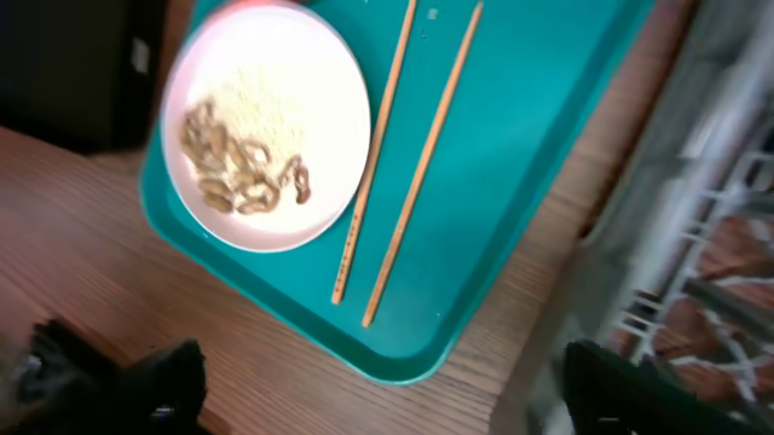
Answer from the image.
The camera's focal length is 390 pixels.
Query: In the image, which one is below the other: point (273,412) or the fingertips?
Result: Point (273,412).
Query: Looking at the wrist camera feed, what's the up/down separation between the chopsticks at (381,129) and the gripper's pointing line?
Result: Up 0.010 m.
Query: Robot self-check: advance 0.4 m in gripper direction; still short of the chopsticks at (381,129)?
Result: Nope.
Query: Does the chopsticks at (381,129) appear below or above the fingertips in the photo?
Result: Above.
